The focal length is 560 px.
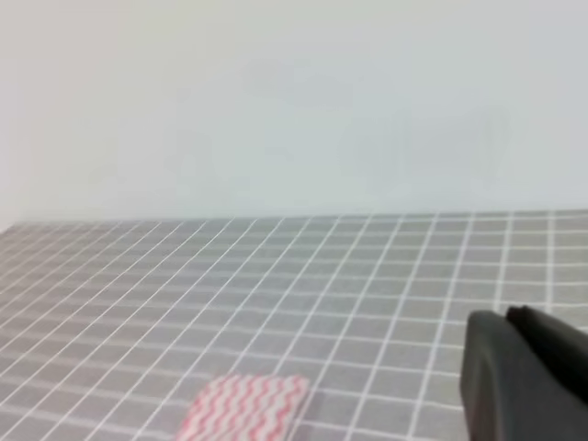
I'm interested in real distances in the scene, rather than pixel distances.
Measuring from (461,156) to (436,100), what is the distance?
7.5cm

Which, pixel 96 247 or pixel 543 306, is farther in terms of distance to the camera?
pixel 96 247

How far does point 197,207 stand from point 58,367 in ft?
1.140

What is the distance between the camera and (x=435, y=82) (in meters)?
0.643

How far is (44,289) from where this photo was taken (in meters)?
0.718

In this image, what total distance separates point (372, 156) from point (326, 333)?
274 mm

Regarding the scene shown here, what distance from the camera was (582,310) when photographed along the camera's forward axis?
0.499 m

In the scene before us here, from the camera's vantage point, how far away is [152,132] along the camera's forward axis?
2.645 feet

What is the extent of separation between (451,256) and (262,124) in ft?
0.984

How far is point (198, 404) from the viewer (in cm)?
46.4

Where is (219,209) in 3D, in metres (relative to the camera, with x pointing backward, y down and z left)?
(-0.832, -0.041, 0.096)

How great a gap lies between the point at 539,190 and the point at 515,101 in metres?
0.113

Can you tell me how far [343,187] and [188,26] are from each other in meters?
0.285

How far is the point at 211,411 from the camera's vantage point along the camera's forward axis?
1.487 ft

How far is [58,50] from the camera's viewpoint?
2.600 feet

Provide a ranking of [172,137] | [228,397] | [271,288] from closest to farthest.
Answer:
[228,397]
[271,288]
[172,137]

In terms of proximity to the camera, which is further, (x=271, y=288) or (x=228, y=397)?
(x=271, y=288)

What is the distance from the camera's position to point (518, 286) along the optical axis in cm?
54.9

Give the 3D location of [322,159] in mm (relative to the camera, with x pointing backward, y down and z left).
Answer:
(-736, -103, -52)

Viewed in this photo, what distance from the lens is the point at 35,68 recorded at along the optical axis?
819mm

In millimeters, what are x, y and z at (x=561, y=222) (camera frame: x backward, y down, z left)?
(-646, -17, -319)

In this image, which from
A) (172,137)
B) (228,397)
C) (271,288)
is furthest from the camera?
(172,137)

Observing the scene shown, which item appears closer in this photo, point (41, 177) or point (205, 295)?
point (205, 295)
